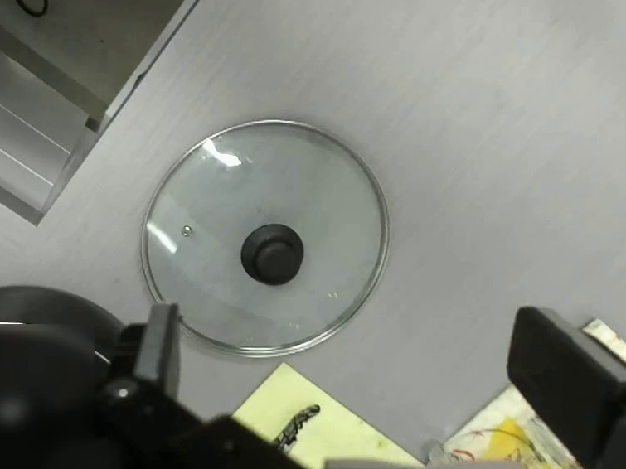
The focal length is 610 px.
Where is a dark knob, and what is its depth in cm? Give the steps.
Location: (273, 247)
Edge pixels: (244, 243), (301, 264)
Apparent size = √((301 − 244)² + (264 − 243)²) = 61 px
Physical size ≈ 5.7 cm
Depth = focal length × physical size ÷ apparent size = 610 × 5.7 ÷ 61 = 57.0 cm
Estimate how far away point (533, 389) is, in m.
0.15
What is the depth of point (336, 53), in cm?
54.6
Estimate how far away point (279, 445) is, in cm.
68.7
